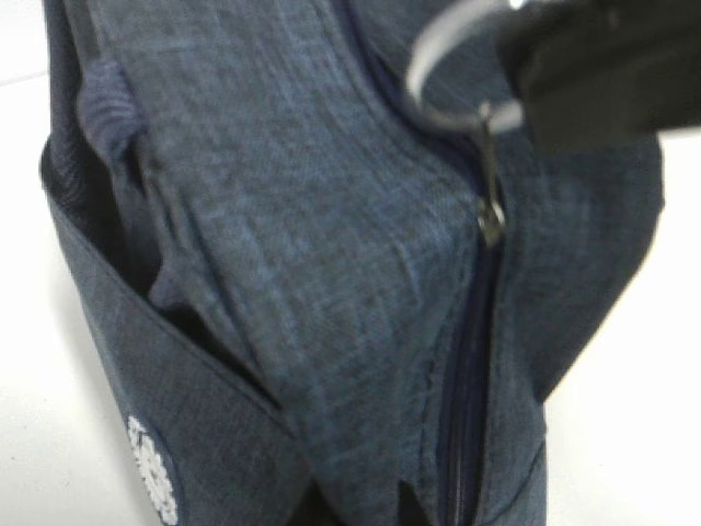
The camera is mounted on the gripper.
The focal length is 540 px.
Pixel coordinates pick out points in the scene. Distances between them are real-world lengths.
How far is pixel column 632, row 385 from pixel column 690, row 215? Best guess: 14.2 cm.
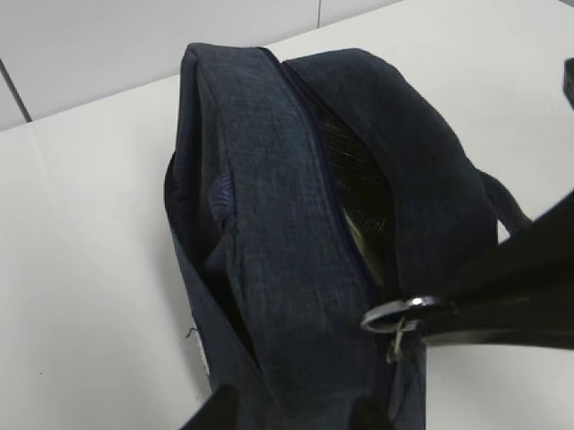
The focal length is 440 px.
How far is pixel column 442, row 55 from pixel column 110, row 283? Best guess: 43.0 cm.
